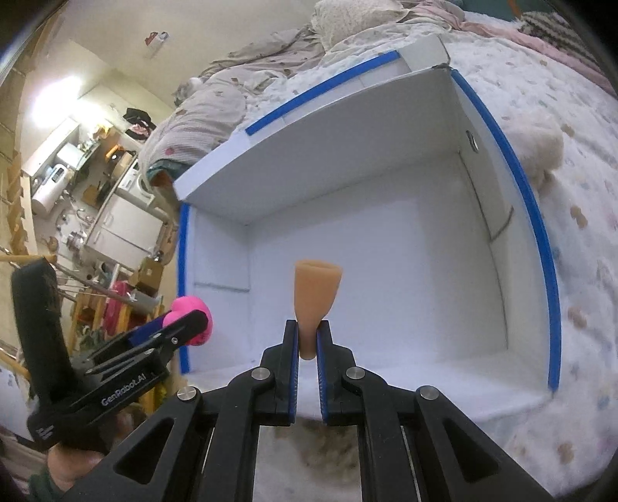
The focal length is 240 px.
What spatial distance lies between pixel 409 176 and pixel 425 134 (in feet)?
0.191

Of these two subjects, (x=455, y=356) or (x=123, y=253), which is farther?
(x=123, y=253)

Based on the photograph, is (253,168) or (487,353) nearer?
(487,353)

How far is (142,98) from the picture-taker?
2.194m

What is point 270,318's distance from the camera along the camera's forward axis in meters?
0.319

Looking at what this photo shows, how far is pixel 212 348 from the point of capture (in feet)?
0.897

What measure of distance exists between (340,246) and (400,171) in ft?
0.375

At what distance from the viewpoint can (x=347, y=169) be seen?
0.818 ft

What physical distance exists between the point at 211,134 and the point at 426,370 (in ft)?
2.400

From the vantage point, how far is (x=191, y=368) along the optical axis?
239 millimetres

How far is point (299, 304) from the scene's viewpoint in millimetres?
116

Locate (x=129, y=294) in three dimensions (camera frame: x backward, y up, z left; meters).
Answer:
(-1.532, -0.215, 1.450)

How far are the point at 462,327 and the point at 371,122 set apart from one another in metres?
0.208

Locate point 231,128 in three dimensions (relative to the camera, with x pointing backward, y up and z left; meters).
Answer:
(-0.646, 0.452, 0.245)

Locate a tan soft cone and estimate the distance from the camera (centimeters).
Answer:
[316,293], 11.5 centimeters

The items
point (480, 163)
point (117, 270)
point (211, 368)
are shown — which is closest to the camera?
point (480, 163)

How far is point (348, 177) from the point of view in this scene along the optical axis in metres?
0.264

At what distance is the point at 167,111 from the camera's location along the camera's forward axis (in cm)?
261.5
